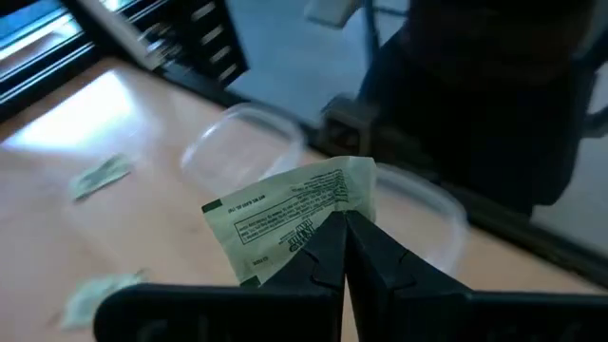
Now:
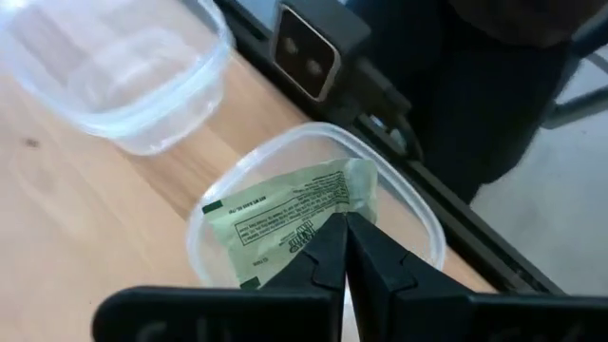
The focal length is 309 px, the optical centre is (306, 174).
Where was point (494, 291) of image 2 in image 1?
[534, 260]
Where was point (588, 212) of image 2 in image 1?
out of view
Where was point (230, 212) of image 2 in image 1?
moved
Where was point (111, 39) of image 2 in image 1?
[226, 160]
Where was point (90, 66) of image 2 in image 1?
[218, 179]
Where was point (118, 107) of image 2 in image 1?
hidden
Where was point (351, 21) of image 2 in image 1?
[366, 109]
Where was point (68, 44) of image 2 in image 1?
[204, 170]
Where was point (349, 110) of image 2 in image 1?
[383, 159]
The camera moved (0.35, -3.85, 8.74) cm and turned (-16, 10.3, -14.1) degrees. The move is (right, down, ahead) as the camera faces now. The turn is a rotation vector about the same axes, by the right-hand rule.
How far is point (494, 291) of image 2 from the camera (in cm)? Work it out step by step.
Same point in image 1: (534, 260)
Lens distortion: small
Corrected for the turn = (534, 260) rotated by (16, -10.3, 14.1) degrees = (435, 207)
Disparity in y = 207 - 291 = -84 px
Pixels from centre = 207 - 174 = 33 px
Depth = (focal length × move down - pixels from centre × move ahead) / disparity = (309 × (-3.85) - 33 × 8.74) / (-84) = (-1189.65 - 288.42) / (-84) = -1478.07 / (-84) = 17.6 cm
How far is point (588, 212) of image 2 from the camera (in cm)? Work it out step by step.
Same point in image 1: out of view, so can't triangulate
Depth ≈ 103.5 cm
